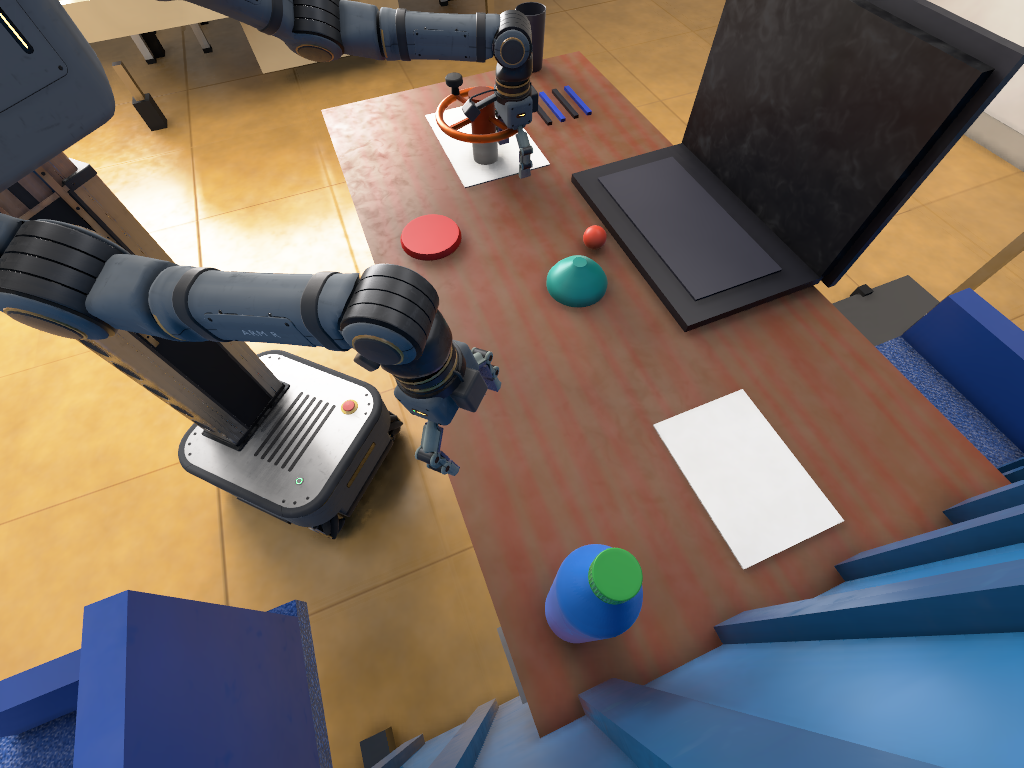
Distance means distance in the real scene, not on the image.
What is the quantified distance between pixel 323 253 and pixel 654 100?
193.4 centimetres

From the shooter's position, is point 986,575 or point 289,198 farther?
point 289,198

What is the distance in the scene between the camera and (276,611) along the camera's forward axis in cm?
80.5

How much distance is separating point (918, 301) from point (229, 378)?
2.291 metres

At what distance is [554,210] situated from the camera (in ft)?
3.076

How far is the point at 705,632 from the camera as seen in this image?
0.548 m

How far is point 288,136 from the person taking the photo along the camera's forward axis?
7.786ft

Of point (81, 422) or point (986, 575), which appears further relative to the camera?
point (81, 422)

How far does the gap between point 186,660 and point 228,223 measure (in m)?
2.060

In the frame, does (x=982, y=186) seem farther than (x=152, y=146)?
No

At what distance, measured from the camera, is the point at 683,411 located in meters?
0.699

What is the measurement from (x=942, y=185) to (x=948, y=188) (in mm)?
27

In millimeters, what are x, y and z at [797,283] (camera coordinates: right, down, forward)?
(501, -176, 801)

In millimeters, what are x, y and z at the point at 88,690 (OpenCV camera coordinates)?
(-383, 277, 413)

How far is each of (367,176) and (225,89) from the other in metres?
2.430

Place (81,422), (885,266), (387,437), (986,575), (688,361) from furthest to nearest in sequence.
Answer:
(885,266)
(81,422)
(387,437)
(688,361)
(986,575)

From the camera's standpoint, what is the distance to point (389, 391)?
158.3cm

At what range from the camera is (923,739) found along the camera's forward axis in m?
0.170

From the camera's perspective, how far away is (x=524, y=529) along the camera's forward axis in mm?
614

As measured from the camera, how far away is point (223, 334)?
41.0 centimetres

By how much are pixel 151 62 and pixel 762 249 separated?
3.715 m

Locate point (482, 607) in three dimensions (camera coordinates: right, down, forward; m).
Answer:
(-0.080, 0.605, 1.234)

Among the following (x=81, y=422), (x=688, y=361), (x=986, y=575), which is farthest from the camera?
(x=81, y=422)
